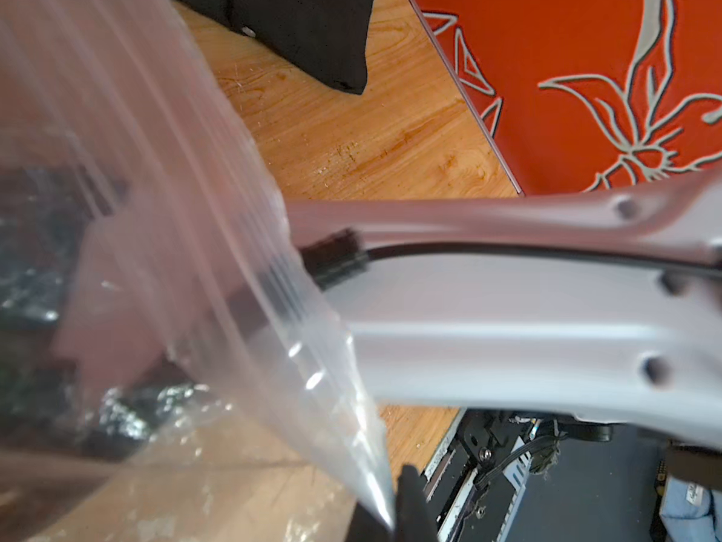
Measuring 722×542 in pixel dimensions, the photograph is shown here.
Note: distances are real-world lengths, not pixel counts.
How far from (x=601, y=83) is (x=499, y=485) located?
1.641 ft

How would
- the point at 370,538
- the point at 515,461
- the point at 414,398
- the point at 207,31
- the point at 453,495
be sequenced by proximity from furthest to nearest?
the point at 515,461, the point at 453,495, the point at 207,31, the point at 414,398, the point at 370,538

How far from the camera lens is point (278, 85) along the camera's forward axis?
0.40 m

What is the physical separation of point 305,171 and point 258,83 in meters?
0.09

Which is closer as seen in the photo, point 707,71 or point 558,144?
point 707,71

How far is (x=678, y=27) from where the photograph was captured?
445 millimetres

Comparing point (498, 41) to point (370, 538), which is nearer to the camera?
point (370, 538)

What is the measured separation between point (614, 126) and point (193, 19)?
0.54m

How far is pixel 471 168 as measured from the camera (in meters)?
0.55

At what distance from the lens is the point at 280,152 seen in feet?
1.27

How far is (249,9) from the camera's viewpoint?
0.38m

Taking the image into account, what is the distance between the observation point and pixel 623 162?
0.56 m

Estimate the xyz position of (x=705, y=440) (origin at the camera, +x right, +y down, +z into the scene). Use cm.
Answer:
(9.1, 4.2, 10.2)

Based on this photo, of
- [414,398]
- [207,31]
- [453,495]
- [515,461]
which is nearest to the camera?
[414,398]

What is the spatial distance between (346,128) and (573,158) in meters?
0.38

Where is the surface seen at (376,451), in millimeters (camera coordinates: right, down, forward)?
(4, 39, 96)

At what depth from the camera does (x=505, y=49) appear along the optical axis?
1.911 feet

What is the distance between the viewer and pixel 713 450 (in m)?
0.10

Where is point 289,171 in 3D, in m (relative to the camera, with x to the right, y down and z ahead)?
(-0.065, -0.089, 0.388)

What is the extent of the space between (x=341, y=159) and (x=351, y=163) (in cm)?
1.3

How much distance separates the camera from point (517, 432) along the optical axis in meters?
0.48

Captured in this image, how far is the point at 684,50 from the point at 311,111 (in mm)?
447
